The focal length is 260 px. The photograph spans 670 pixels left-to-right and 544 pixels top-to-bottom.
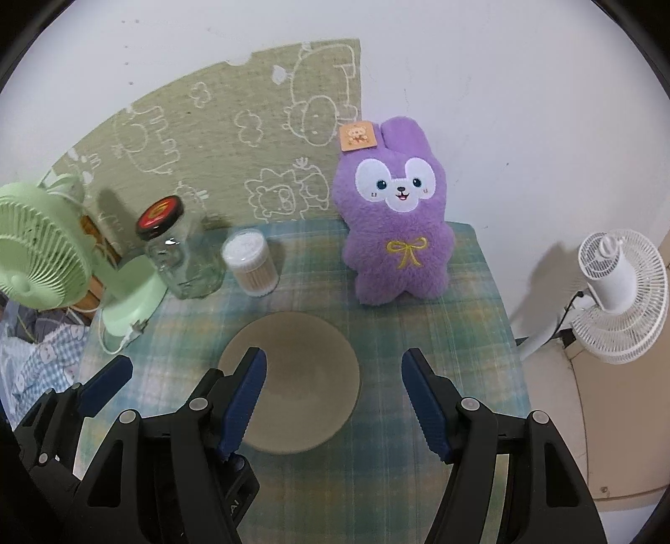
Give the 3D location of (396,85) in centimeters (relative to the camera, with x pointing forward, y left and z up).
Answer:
(23.1, -7.4, 23.7)

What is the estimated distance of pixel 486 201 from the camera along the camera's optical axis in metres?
0.359

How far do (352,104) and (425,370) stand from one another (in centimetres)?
30.0

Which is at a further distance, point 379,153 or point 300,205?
point 300,205

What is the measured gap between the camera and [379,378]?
0.258m

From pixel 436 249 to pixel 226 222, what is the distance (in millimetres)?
333

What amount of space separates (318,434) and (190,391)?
18.7 centimetres

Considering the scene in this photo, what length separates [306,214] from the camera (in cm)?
39.7

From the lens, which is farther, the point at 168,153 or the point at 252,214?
the point at 252,214

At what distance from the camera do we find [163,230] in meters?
0.244

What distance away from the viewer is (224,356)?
213mm

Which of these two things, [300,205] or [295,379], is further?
[300,205]

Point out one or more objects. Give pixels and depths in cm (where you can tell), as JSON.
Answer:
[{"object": "purple plush rabbit", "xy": [398, 218], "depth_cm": 25.2}, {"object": "white floor fan", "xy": [616, 293]}]

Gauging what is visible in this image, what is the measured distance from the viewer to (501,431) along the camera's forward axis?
61mm

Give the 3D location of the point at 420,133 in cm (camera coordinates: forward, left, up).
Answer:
(25.6, -10.4, 18.2)

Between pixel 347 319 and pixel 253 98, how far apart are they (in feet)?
0.975

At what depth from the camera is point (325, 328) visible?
223 mm

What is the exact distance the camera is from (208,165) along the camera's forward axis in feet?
1.034
